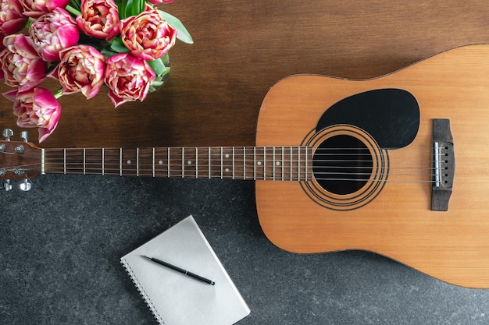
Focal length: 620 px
The sound hole has a width of 10.0 centimetres.
The physical width of the black pickguard comes out to 9.6 centimetres.
The pink tulip near 36,110 has a width of 6.3 centimetres.
The fretboard is roughly 4.7 centimetres across.
